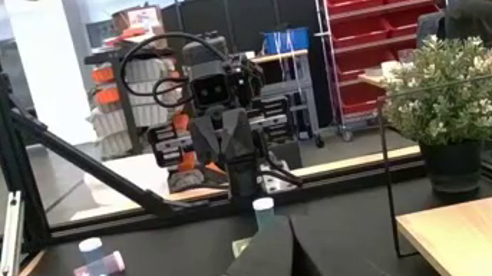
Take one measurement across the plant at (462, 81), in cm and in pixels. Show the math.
True size ≈ 13.9 cm
Endpoints: (458, 142), (465, 40)
Apparent size = √((465 − 458)² + (142 − 40)²) = 102 px
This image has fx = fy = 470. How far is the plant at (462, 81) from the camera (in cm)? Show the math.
Depth = focal length × true size / apparent size = 470 × 13.9 / 102 = 64.0 cm
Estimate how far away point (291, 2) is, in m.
4.087
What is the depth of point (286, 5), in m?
4.093
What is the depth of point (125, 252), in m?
0.685
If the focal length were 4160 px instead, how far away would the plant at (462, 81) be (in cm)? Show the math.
Depth = focal length × true size / apparent size = 4160 × 13.9 / 102 = 566.9 cm
